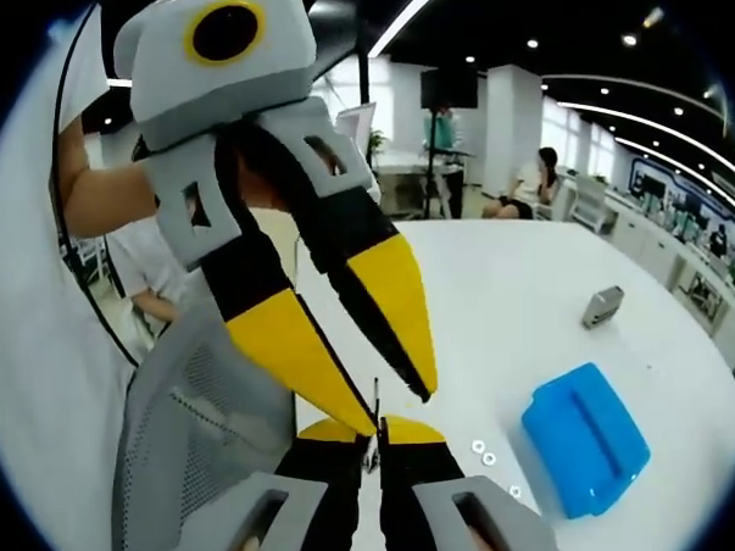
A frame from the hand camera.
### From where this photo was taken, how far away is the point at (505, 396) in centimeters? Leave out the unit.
25.9

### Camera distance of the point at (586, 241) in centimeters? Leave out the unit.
69.5

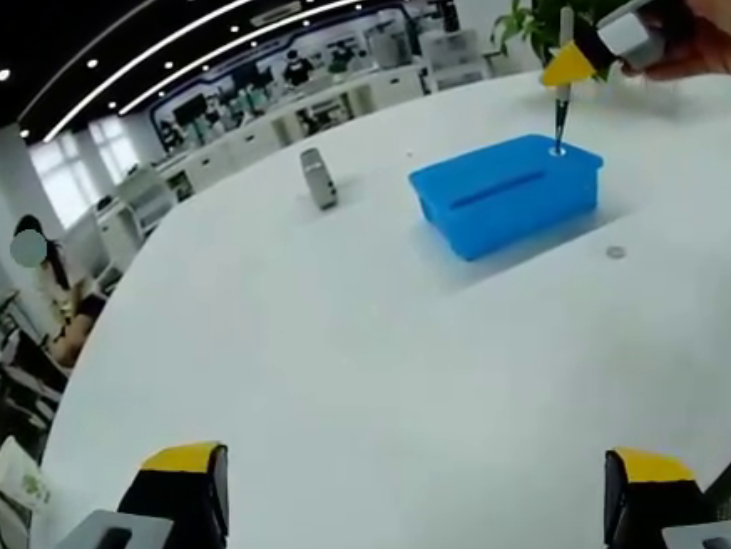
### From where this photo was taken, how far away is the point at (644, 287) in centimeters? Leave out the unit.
19.9

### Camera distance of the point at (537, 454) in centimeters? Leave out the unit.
15.1

